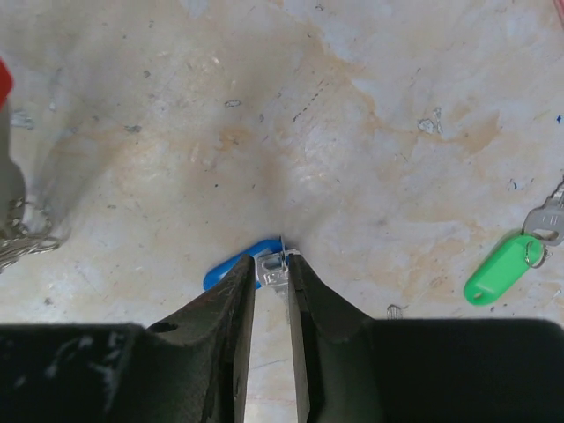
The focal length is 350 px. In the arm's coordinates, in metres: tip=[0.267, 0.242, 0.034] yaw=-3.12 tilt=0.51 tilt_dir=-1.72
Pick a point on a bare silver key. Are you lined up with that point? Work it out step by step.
Bare silver key: at (547, 218)
Where the gripper would land: (269, 240)
Offset right in the picture ≈ 0.144 m
Offset up in the picture ≈ 0.009 m
Picture right, in the arm's axes = (cos(yaw), sin(yaw)) = (cos(-3.12), sin(-3.12)) = (-1.000, -0.022)
Picture up, in the arm's axes = (-sin(yaw), cos(yaw)) = (0.022, -1.000)
Move = offset right × picture right + offset up × picture up = 0.144 × (-1.000, -0.022) + 0.009 × (0.022, -1.000) = (-0.144, -0.012) m
Target = tip + move = (0.267, 0.242) + (-0.144, -0.012) = (0.123, 0.230) m
Distance to move = √((-0.144)² + (-0.012)²) = 0.144 m
Lined up (within 0.02 m)? 0.144 ≥ 0.02, so no
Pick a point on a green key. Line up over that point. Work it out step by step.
Green key: at (522, 253)
Where the gripper would land: (269, 240)
Offset right in the picture ≈ 0.133 m
Offset up in the picture ≈ -0.009 m
Picture right, in the arm's axes = (cos(yaw), sin(yaw)) = (cos(-3.12), sin(-3.12)) = (-1.000, -0.022)
Picture up, in the arm's axes = (-sin(yaw), cos(yaw)) = (0.022, -1.000)
Move = offset right × picture right + offset up × picture up = 0.133 × (-1.000, -0.022) + (-0.009) × (0.022, -1.000) = (-0.133, 0.006) m
Target = tip + move = (0.267, 0.242) + (-0.133, 0.006) = (0.134, 0.248) m
Distance to move = √((-0.133)² + 0.006²) = 0.133 m
Lined up to begin with (within 0.02 m)? 0.133 ≥ 0.02, so no
